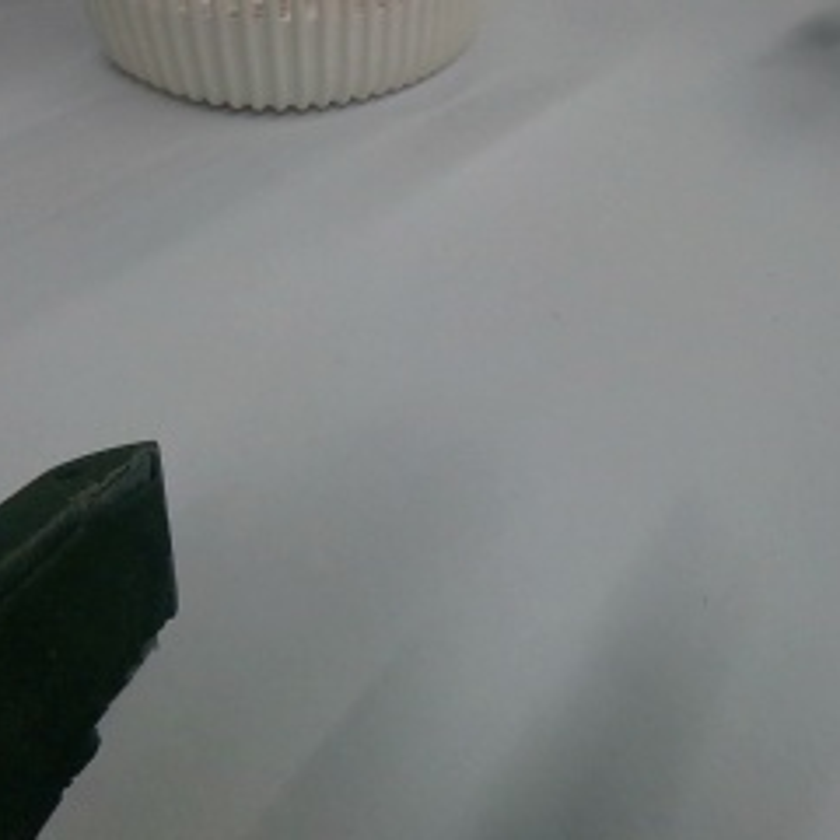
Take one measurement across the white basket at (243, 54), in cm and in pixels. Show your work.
Physical span ≈ 12.1 cm
Edge pixels: (110, 54), (456, 54)
Span in the image = 456 - 110 = 346 px
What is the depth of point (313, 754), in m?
0.13
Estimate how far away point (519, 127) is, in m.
0.27
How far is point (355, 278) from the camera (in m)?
0.21
